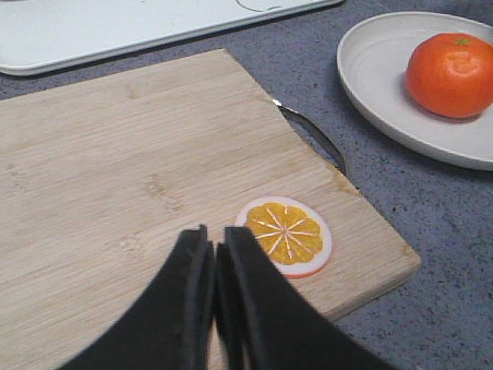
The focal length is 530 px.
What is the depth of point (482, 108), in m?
0.42
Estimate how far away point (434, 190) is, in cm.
38.0
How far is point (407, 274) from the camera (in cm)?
31.0
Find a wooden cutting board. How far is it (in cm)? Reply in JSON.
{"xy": [23, 215], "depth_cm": 31.4}
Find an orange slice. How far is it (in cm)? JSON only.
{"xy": [292, 234], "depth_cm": 31.4}
